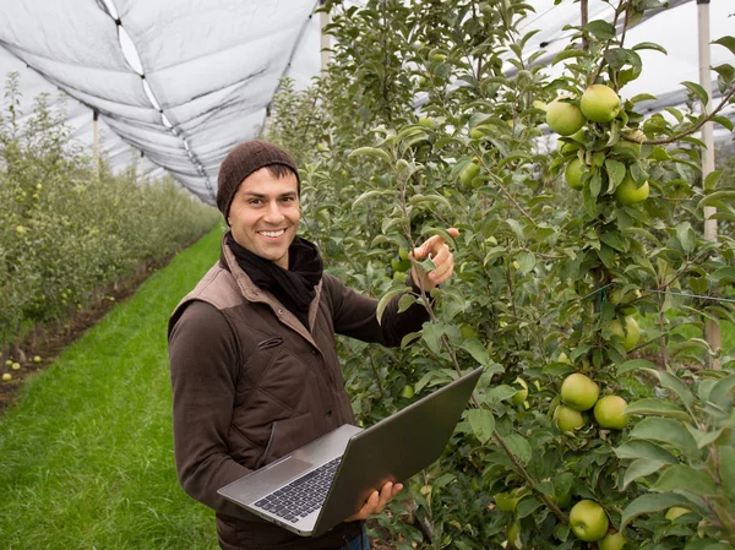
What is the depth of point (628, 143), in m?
1.292
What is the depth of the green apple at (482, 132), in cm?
177.6
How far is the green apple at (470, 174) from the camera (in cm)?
183.1
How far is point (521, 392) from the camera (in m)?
1.803
